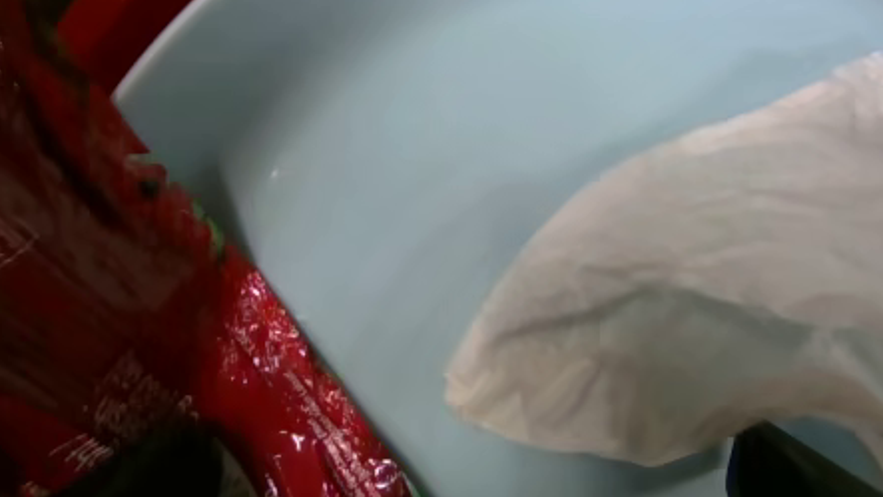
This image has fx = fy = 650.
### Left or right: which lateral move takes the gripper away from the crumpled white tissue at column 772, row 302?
left

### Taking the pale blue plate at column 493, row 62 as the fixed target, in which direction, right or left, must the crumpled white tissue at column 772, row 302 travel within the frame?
left

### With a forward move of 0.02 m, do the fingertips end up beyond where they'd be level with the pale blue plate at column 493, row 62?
no

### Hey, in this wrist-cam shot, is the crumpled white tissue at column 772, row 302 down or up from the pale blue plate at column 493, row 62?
down

